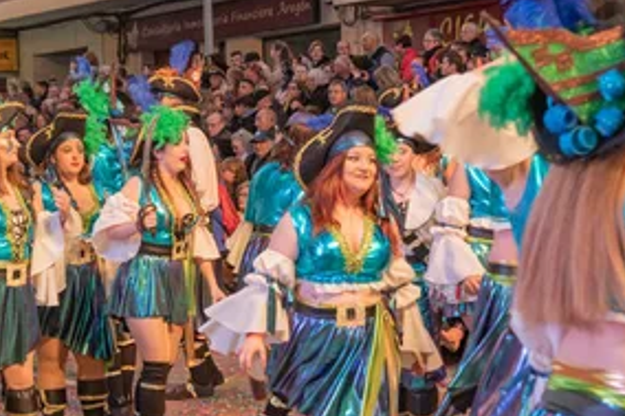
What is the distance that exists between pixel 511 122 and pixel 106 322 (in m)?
5.28

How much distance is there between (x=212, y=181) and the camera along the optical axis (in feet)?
27.3

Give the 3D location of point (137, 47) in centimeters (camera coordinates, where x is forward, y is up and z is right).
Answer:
(2679, 310, -338)

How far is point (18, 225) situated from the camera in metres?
7.83

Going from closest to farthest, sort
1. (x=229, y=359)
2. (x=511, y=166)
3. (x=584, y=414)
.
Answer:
(x=584, y=414)
(x=511, y=166)
(x=229, y=359)

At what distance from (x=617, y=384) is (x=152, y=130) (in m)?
4.90

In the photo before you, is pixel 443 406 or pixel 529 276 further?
pixel 443 406

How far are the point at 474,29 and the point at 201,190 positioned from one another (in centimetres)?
740

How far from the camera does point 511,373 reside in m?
5.24

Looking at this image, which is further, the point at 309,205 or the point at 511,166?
the point at 309,205

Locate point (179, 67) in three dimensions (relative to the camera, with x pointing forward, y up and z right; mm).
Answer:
(8532, 866, -819)

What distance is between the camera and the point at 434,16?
66.8ft

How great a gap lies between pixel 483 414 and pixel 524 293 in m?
1.77

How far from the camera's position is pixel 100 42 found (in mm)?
28254

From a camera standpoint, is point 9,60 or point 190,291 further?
point 9,60

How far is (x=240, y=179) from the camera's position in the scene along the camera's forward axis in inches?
545

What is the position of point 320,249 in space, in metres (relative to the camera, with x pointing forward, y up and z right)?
(5.94, -0.18, 0.03)

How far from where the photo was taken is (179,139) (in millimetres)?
7883

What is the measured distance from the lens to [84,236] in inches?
347

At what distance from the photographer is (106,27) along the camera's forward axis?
27.4m

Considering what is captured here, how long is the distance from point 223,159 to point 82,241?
21.4 ft

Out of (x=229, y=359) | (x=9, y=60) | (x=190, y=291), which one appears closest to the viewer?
(x=190, y=291)

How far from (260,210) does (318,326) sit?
3.77 m
